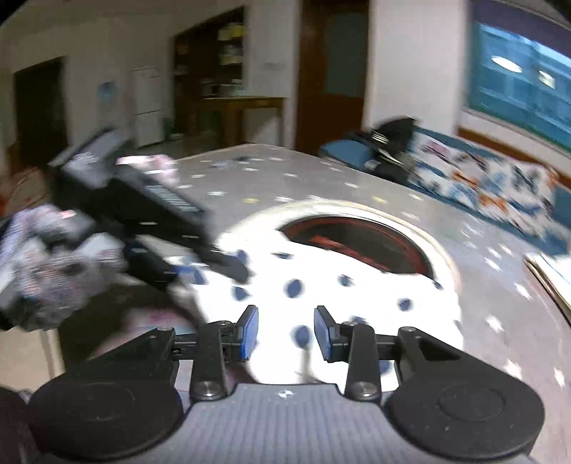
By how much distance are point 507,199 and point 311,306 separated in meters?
1.808

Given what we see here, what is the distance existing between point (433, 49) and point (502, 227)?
1.457 m

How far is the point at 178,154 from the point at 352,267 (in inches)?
148.05

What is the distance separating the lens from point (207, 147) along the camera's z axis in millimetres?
3555

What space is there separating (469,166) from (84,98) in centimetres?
529.6

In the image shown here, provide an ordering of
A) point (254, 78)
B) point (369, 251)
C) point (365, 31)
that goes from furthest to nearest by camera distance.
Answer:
point (254, 78) > point (365, 31) > point (369, 251)

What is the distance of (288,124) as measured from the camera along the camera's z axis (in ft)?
9.209

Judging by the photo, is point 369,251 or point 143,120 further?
point 143,120

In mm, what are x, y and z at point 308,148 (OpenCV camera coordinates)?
(268, -1108, 2823)

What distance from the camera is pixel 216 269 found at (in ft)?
0.766

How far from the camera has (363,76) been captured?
6.728 ft

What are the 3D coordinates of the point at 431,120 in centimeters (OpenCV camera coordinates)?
(117.4, -102.0, 171.5)

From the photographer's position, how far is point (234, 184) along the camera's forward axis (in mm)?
553

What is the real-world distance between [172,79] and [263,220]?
5.007 m

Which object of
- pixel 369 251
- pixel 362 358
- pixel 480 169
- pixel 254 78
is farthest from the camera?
pixel 254 78

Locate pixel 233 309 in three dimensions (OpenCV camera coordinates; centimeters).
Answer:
(-4.2, 5.2, 21.6)

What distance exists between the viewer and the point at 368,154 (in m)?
1.551

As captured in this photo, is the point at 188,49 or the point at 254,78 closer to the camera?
the point at 254,78

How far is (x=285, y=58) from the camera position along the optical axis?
2.428 meters

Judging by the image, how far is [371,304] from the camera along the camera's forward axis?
0.791ft

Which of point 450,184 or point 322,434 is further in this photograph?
point 450,184

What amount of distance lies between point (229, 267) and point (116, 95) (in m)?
5.088

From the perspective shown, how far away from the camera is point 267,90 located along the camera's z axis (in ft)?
9.177
